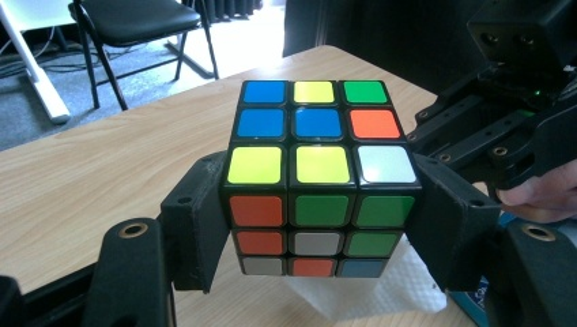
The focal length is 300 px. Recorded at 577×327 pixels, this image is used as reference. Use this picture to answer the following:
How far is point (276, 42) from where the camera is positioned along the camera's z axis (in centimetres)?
206.2

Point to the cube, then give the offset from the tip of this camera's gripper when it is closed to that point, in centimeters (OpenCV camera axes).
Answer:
(320, 181), offset (-0.2, -0.3, -4.0)

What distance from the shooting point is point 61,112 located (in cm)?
124.0

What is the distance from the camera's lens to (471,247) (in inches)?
2.55

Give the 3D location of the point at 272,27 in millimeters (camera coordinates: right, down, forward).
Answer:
(-119, -1036, 2246)

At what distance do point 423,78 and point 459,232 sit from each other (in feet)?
4.445

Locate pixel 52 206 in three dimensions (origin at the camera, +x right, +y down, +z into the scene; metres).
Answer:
(-0.216, 0.039, 0.267)

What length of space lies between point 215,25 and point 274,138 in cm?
239.6

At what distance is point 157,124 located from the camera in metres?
0.364

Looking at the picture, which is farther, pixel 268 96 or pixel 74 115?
pixel 74 115

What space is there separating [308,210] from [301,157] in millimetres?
14

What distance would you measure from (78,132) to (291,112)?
34.9cm

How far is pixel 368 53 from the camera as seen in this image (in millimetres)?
1503

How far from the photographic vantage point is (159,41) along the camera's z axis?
5.949 ft

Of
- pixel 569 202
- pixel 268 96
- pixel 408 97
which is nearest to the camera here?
pixel 268 96

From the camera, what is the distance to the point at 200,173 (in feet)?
0.256

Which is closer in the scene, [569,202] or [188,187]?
[188,187]

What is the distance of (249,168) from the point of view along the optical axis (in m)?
0.076
